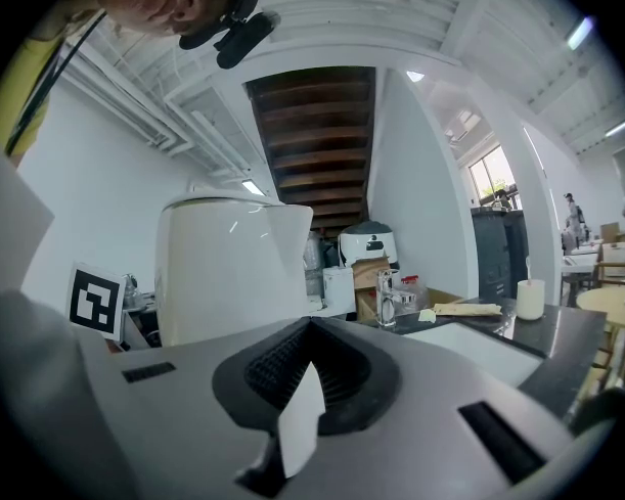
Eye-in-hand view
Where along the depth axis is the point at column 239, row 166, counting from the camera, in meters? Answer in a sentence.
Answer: From where the picture was taken, the point at column 239, row 166 is about 2.286 meters away.
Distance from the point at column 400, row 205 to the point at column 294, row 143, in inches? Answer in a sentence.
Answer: A straight line from the point at column 294, row 143 to the point at column 400, row 205 would be 53.6 inches long.
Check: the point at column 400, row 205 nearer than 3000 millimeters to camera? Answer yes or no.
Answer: yes
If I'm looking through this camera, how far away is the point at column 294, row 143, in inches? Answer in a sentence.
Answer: The point at column 294, row 143 is at a depth of 62.0 inches.
